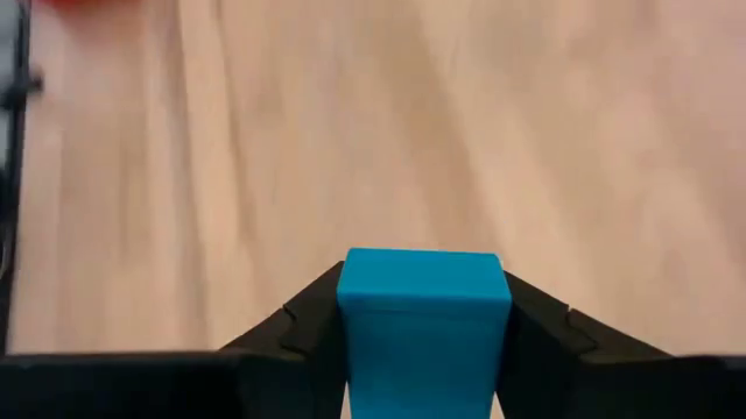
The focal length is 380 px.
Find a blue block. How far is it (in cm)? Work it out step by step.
Location: (423, 300)
Edges: (346, 334), (504, 334)
Apparent size = 504 − 346 = 158 px
Actual size ≈ 3.4 cm
Distance from the camera = focal length × actual size / apparent size = 380 × 3.4 / 158 = 8.2 cm
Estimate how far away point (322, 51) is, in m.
0.363
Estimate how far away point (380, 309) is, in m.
0.078
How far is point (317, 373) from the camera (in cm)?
6.4
